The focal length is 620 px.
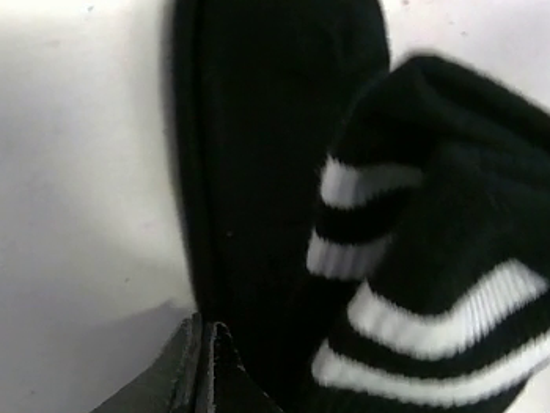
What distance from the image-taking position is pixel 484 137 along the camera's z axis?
0.331 ft

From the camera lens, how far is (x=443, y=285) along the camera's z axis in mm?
99

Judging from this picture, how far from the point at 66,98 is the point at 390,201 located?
0.075 meters

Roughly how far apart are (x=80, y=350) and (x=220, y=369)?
0.052 m

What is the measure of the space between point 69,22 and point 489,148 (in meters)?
0.092

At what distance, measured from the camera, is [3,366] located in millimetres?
129

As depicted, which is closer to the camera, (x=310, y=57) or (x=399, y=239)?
(x=399, y=239)

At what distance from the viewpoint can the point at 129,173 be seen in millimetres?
148

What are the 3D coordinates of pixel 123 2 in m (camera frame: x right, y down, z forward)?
(-0.035, -0.047, 0.144)

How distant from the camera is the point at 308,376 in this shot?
127 millimetres

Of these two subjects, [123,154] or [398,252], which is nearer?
[398,252]

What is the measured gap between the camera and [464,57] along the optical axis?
249 millimetres

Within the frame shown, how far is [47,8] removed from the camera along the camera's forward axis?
0.132 m

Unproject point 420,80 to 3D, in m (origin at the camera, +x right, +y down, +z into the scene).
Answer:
(0.022, -0.019, 0.099)

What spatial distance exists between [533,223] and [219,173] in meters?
0.079

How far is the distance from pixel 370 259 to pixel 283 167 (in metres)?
0.060

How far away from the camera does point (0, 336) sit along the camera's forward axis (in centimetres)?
12.8

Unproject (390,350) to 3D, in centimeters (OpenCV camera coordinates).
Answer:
(2.1, 2.6, 11.0)

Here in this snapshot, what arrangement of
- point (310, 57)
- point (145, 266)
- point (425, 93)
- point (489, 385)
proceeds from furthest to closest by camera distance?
point (310, 57), point (145, 266), point (489, 385), point (425, 93)

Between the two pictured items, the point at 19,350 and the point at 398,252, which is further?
the point at 19,350

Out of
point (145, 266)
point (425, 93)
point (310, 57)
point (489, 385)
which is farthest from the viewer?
point (310, 57)

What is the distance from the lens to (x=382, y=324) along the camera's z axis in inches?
4.17
